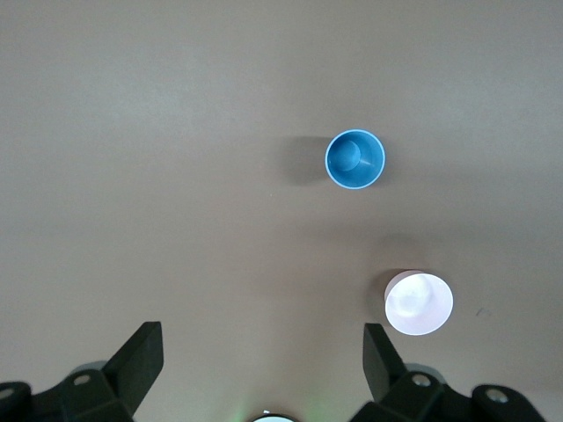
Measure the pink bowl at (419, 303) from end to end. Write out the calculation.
Actual size ≈ 12.2 cm
Edges: (384, 304), (453, 304)
Apparent size = 453 - 384 = 69 px
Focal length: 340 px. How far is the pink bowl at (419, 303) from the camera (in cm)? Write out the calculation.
Depth = focal length × actual size / apparent size = 340 × 12.2 / 69 = 60.1 cm
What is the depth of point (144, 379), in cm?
13.4
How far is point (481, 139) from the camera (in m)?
0.574
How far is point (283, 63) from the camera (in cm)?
54.8
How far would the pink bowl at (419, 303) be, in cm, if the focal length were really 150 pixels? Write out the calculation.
Depth = focal length × actual size / apparent size = 150 × 12.2 / 69 = 26.5 cm
